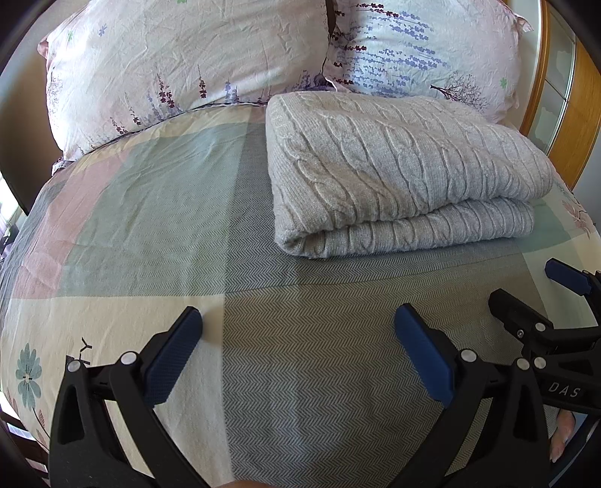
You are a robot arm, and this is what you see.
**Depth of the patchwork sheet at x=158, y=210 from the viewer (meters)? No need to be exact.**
0.16 metres

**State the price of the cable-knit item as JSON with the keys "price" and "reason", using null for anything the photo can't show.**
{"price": null, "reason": "The photo can't show what the knitted item cost."}

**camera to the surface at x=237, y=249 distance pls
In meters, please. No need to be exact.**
0.14 metres

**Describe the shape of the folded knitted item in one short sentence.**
It is folded into a roughly rectangular bundle with rounded edges.

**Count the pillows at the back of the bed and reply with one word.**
Two

